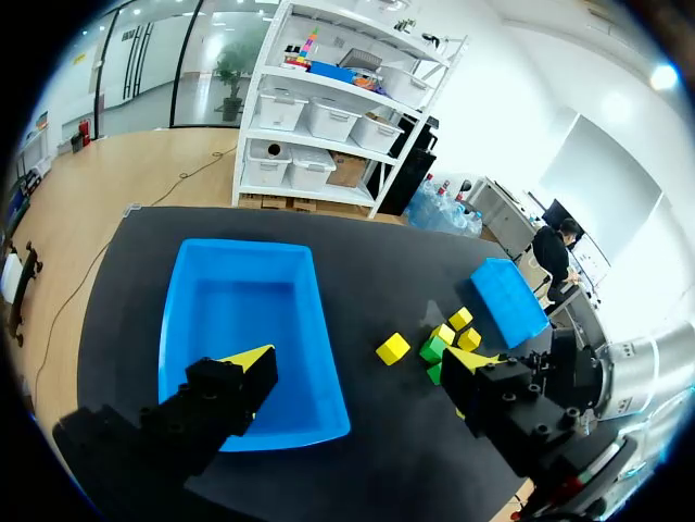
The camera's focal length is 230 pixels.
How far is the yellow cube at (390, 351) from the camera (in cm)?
31.4
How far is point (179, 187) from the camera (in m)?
1.230
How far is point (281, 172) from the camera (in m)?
1.343
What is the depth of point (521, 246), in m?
2.338
